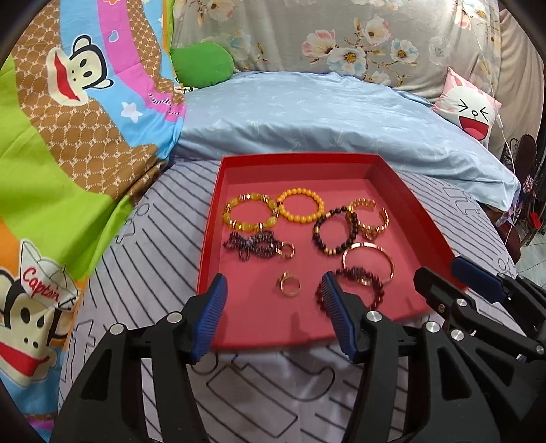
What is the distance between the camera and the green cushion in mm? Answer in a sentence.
The green cushion lies at roughly 723 millimetres from the camera.

